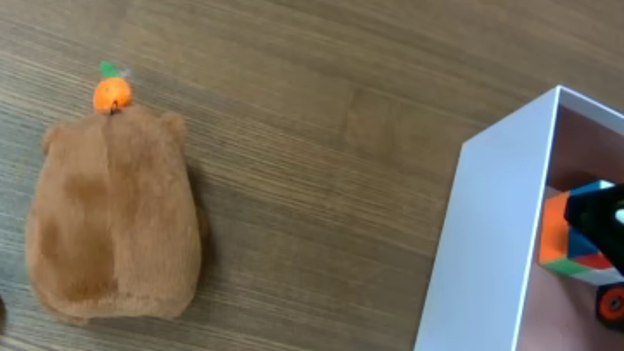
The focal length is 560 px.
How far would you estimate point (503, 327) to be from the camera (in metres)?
0.279

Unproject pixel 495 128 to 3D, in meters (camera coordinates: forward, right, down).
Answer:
(0.374, 0.114, -0.029)

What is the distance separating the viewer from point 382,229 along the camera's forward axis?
37.2 centimetres

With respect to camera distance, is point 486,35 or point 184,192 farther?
point 486,35

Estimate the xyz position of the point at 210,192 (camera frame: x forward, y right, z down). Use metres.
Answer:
(0.339, -0.063, 0.011)

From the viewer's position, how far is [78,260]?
237mm

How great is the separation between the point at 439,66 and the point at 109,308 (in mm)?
296

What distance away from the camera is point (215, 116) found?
356mm

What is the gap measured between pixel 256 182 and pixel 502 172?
5.69 inches

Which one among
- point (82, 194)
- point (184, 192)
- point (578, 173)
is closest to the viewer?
point (82, 194)

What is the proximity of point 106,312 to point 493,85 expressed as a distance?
327 millimetres

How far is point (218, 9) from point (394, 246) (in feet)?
0.646

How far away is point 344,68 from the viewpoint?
0.402m

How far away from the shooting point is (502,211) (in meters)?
0.324

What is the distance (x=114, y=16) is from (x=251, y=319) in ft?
0.690

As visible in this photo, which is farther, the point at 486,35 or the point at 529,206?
the point at 486,35

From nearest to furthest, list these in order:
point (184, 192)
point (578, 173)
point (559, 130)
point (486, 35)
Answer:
point (184, 192), point (559, 130), point (578, 173), point (486, 35)

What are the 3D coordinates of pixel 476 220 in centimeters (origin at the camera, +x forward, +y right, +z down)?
(34.7, 9.6, 2.7)

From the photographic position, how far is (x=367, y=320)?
34.8cm

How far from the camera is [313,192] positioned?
1.191 ft

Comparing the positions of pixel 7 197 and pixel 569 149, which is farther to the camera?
pixel 569 149

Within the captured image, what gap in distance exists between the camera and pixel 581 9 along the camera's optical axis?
1.642ft

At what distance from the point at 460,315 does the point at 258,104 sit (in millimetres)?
178
